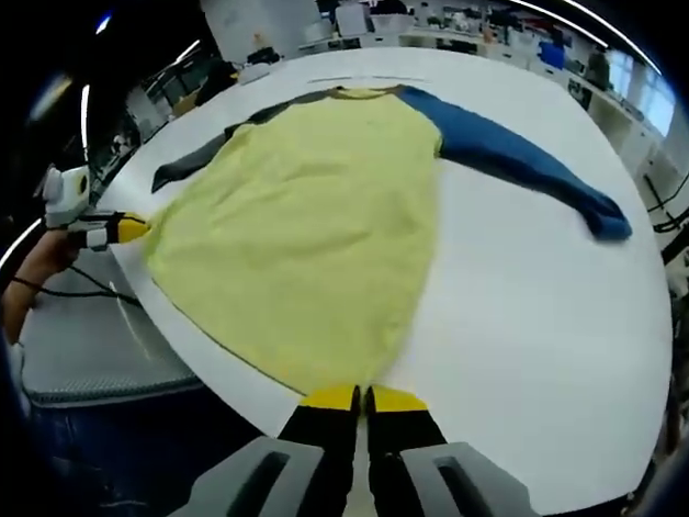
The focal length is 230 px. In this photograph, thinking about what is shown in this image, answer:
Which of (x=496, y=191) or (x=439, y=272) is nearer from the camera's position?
(x=439, y=272)

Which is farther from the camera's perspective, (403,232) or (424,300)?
(403,232)

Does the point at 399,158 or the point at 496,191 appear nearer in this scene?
the point at 496,191

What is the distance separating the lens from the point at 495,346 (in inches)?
4.41

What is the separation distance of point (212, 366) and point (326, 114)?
345 mm

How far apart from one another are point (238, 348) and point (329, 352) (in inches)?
2.77

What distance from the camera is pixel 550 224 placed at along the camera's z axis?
144 mm

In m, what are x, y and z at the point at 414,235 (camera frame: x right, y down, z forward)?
(0.050, -0.017, 0.162)

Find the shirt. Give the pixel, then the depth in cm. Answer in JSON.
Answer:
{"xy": [303, 236], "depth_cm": 18.4}

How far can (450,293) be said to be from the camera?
5.36 inches

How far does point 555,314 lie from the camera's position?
0.108m

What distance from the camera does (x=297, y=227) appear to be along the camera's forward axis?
0.625 ft

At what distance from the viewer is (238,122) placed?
405mm

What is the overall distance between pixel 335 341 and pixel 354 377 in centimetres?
2.5

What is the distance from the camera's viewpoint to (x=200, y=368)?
144 millimetres

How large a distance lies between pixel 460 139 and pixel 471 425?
25.5 cm

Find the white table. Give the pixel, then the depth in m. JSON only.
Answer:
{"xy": [521, 358], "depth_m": 0.103}

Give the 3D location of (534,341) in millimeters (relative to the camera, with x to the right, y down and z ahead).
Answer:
(122, 51, 105)

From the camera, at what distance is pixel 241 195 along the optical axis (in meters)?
0.237
